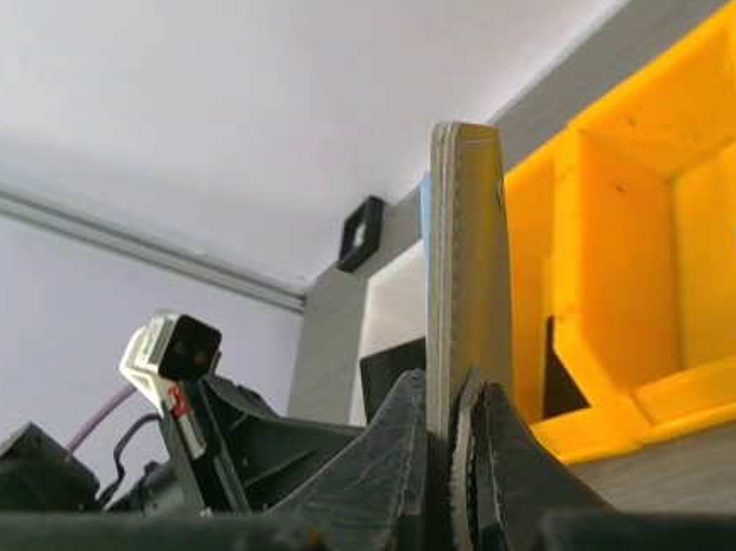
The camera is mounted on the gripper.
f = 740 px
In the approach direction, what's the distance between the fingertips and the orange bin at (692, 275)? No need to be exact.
19 cm
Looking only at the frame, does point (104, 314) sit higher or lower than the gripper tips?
higher
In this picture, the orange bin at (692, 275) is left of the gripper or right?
right
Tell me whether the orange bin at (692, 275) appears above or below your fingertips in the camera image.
above
